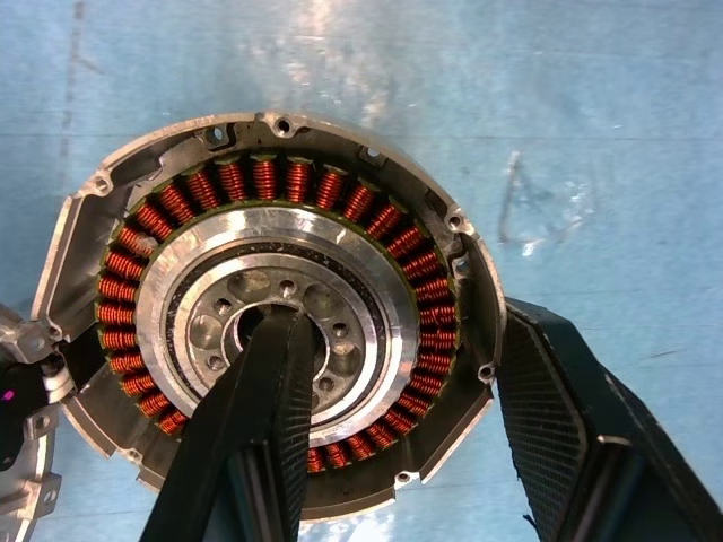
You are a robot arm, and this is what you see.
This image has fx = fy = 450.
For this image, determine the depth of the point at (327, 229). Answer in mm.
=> Around 90 millimeters.
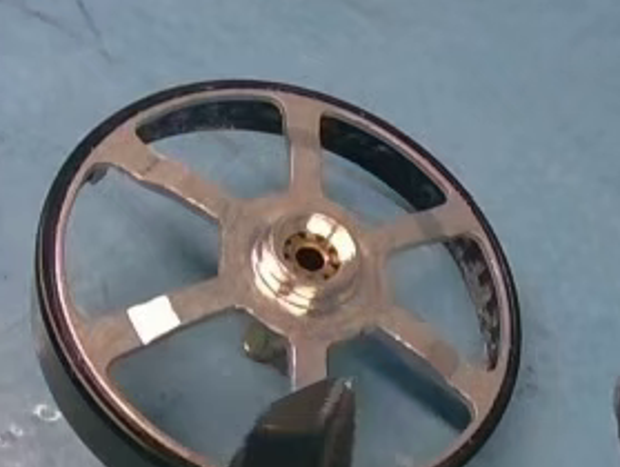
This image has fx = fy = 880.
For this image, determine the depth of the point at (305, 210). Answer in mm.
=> Around 158 millimeters.
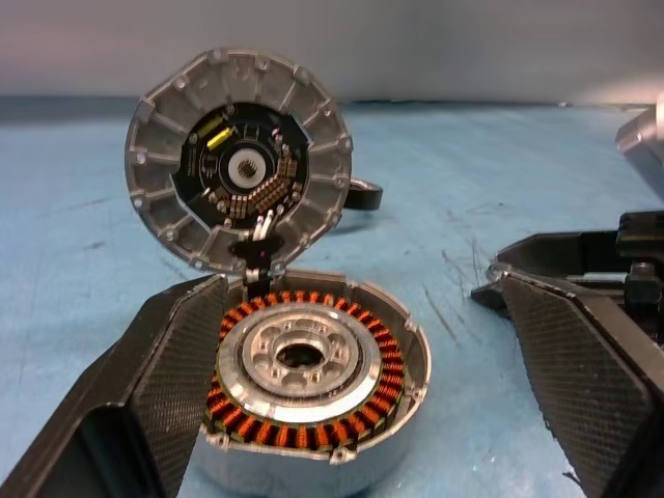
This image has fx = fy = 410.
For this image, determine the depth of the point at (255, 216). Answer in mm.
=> Around 176 millimeters.
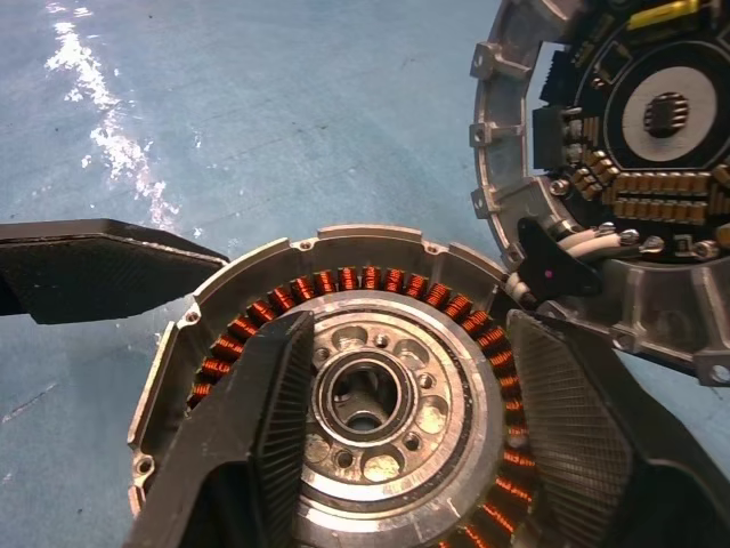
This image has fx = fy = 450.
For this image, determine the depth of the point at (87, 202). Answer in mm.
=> Around 176 millimeters.
